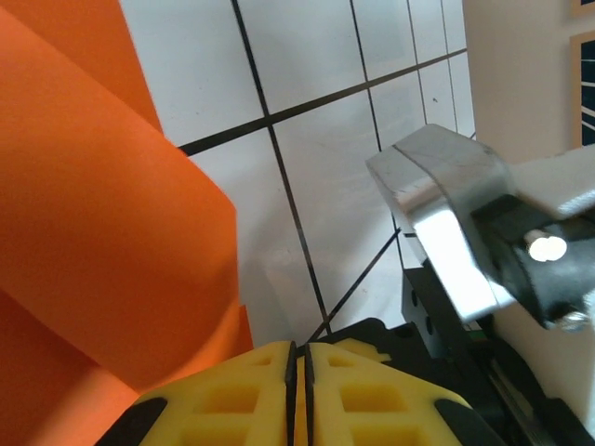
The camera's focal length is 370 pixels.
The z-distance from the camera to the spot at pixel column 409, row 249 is 11 inches.
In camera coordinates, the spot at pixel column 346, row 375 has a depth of 3 inches.
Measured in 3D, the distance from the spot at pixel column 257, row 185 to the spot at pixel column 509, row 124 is 20 inches.
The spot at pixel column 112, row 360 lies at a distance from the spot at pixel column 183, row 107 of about 3 inches.
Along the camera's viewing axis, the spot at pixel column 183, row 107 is 5 inches out.
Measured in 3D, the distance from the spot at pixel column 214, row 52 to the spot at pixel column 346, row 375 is 4 inches.
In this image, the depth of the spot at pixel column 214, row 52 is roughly 5 inches.
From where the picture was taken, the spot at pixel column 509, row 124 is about 20 inches away.
